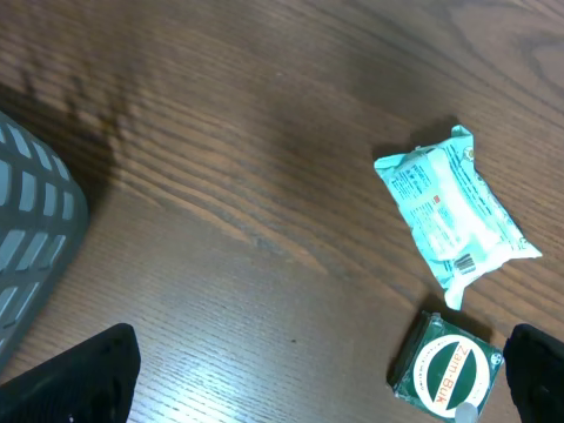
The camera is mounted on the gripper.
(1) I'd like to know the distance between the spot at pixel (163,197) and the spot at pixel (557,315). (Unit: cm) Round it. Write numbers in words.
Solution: thirty-three centimetres
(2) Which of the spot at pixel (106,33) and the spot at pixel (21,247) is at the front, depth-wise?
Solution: the spot at pixel (21,247)
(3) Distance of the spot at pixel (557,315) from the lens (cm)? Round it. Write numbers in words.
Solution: twenty-nine centimetres
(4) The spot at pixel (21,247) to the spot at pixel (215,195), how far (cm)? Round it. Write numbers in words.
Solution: thirteen centimetres
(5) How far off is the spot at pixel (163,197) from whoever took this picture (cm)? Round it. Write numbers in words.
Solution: thirty centimetres
